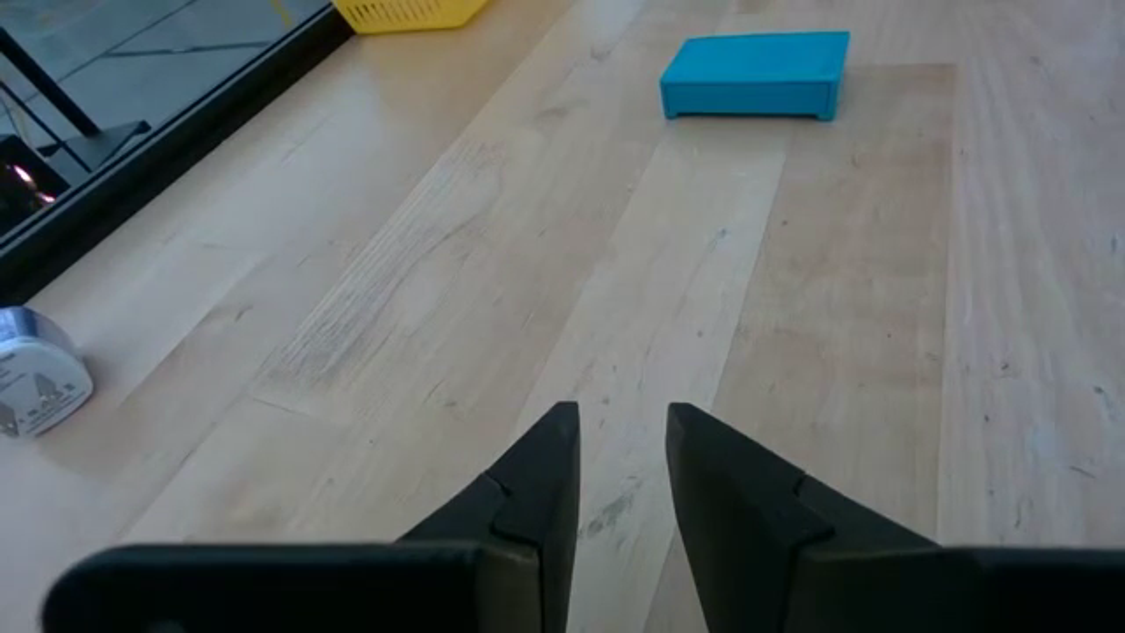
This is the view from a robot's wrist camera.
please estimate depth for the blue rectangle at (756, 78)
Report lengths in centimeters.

The distance between the lens and the blue rectangle at (756, 78) is 19.8 centimeters.

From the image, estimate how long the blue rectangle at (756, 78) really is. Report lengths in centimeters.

The object referred to as the blue rectangle at (756, 78) is roughly 6.3 centimeters long.

